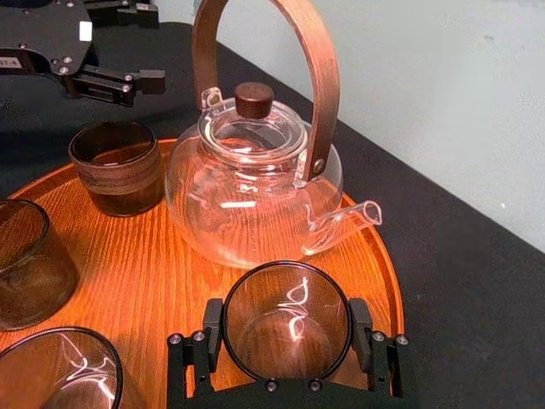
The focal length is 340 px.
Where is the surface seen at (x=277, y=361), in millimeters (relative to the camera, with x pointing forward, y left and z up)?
(198, -2, -90)

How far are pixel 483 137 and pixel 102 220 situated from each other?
1.202 feet

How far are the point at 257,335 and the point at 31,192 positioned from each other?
0.832 feet

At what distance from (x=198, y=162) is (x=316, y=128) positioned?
9.6 centimetres

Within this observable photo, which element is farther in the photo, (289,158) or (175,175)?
(175,175)

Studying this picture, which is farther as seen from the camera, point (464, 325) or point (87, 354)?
point (464, 325)

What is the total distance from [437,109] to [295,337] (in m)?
0.282

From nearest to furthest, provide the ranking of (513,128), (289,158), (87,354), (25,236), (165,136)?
1. (87,354)
2. (289,158)
3. (25,236)
4. (513,128)
5. (165,136)

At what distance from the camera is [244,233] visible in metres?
0.236

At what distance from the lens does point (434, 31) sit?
0.323 metres

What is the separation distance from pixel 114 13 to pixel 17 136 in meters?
0.207

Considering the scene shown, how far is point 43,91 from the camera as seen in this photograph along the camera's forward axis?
473mm

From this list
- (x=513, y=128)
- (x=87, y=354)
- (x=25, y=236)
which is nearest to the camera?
(x=87, y=354)

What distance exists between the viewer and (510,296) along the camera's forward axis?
0.272 meters

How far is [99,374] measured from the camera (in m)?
0.203

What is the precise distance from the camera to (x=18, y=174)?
0.342 metres

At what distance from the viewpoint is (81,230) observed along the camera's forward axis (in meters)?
0.289

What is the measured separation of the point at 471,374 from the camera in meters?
0.225

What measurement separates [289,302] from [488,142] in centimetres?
25.7

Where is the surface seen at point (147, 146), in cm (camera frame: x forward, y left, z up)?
(31.5, 11.9, 5.9)

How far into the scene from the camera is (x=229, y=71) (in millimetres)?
572

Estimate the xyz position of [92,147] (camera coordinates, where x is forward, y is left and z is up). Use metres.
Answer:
(0.302, 0.165, 0.056)

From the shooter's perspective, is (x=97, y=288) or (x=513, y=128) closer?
(x=97, y=288)
